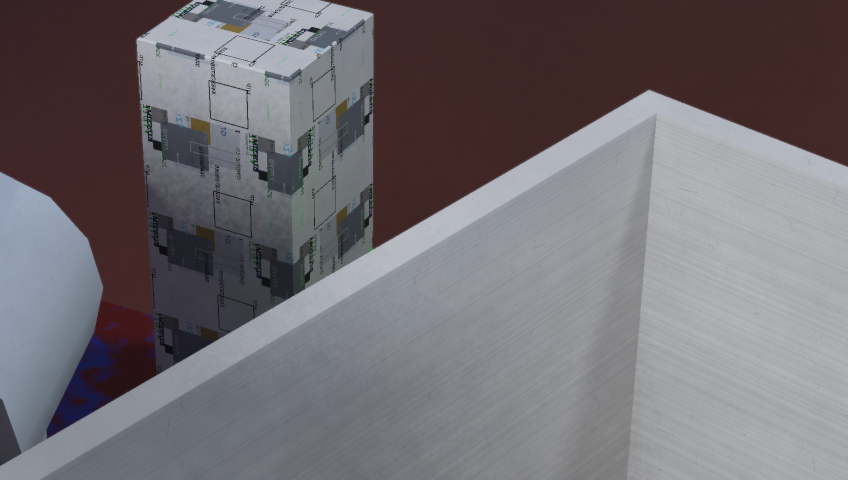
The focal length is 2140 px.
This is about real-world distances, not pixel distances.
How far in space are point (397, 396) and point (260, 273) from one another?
206 mm

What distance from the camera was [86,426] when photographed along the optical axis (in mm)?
604

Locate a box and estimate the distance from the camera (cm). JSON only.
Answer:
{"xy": [252, 159], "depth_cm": 87.1}

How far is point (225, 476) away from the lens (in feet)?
2.126

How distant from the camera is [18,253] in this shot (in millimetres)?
762

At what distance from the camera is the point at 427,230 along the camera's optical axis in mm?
697

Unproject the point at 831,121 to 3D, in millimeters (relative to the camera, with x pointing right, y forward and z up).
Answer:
(536, 2814, 156)

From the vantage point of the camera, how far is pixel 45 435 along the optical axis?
0.802 m

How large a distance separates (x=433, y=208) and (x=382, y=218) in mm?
67

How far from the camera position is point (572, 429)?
2.645 ft

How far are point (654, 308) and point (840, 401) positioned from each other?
0.082 meters

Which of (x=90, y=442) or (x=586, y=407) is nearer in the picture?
(x=90, y=442)

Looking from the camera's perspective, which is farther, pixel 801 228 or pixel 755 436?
pixel 755 436

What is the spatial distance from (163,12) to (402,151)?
1.727 feet

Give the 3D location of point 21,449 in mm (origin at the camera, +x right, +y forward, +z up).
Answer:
(-136, 726, -71)

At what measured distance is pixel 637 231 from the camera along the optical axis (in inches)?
31.09

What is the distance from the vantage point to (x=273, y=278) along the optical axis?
2.941ft

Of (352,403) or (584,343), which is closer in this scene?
(352,403)
